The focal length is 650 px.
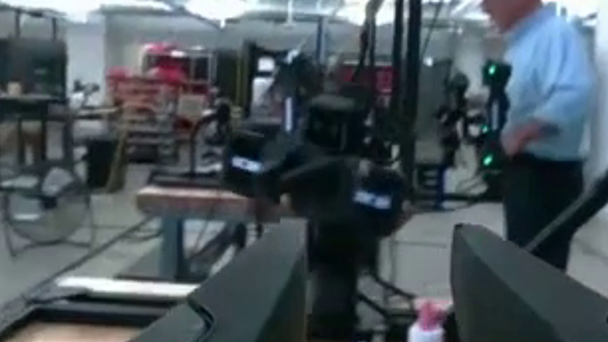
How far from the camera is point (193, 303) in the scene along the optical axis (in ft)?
0.250

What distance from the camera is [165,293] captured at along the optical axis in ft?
3.083

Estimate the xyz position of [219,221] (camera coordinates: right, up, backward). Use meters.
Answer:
(-0.285, -0.171, -2.220)

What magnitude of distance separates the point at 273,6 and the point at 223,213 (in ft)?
12.452

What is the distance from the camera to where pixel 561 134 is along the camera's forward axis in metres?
2.168

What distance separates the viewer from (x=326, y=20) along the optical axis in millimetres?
5516

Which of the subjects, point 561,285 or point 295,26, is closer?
point 561,285

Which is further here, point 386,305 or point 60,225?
point 60,225

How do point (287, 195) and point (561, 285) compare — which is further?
point (287, 195)

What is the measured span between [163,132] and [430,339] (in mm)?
4959

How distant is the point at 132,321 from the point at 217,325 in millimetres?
823

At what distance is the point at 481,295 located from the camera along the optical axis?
9.2 cm

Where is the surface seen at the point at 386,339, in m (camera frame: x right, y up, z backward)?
(0.104, -0.210, -0.813)

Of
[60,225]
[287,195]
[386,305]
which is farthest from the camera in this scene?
[60,225]

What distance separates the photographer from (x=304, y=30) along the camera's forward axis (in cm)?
557.5

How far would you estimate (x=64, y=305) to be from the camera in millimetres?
871

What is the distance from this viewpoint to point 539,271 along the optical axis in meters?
0.085

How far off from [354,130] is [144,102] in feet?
16.390

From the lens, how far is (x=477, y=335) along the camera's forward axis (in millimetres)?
94

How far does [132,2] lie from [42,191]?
185.0cm

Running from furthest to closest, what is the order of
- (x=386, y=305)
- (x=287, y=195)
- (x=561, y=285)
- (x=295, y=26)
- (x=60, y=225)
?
(x=295, y=26) > (x=60, y=225) > (x=386, y=305) > (x=287, y=195) > (x=561, y=285)

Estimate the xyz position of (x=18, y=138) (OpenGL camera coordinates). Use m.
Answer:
(-2.377, 0.278, -5.462)

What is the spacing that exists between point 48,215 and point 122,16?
6.187 feet
